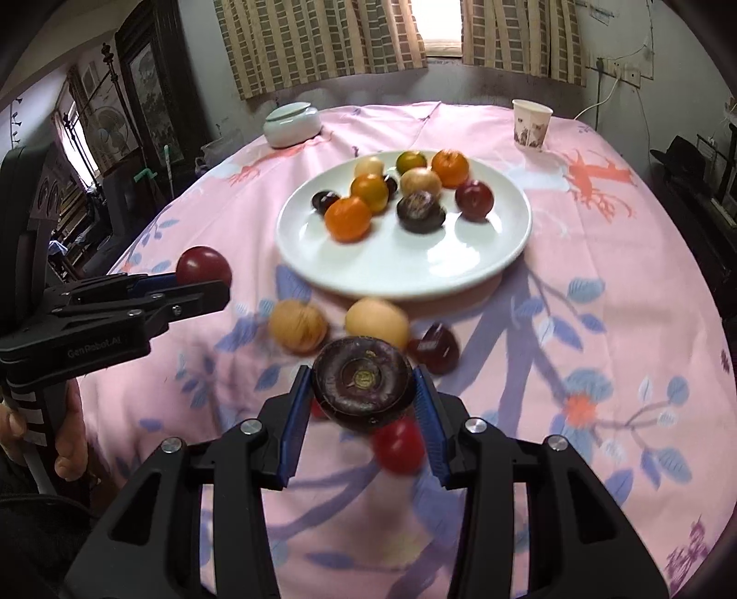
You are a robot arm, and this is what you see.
Q1. If a depth cutoff kept only the closer of the dark brown round fruit @ (362, 379) and the paper cup, would the dark brown round fruit @ (362, 379) be cut out?
A1. No

Q2. If a gradient fades the image to black at its bottom edge, which of the dark brown round fruit @ (362, 379) or the paper cup would be dimmed more?
A2. The dark brown round fruit

Q3. If detections are sorted by top-left-origin y in descending order, which comes first, the dark brown round fruit @ (362, 379) or the paper cup?
A3. The dark brown round fruit

Q4. Suppose a leash fixed at the camera lets a toy go as far as the paper cup at most. Could the toy get to the dark brown round fruit @ (362, 379)?
A4. Yes

Q5. If every pixel's x is replaced by the image width minus x, which side of the dark brown round fruit @ (362, 379) does the paper cup land on, left or right?
A5. Left

